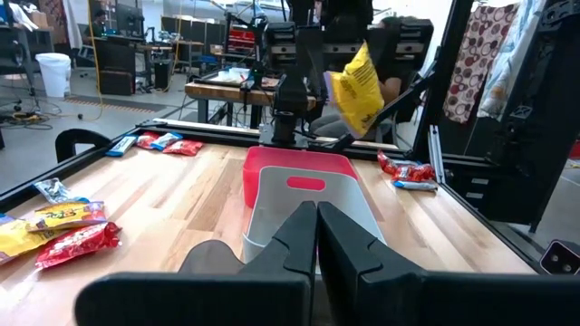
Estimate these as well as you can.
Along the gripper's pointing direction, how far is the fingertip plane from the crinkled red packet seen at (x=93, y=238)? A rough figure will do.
approximately 0.19 metres
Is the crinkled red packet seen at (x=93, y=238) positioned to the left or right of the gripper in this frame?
left
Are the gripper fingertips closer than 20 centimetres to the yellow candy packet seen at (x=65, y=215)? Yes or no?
no
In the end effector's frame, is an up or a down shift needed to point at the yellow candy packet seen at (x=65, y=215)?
down
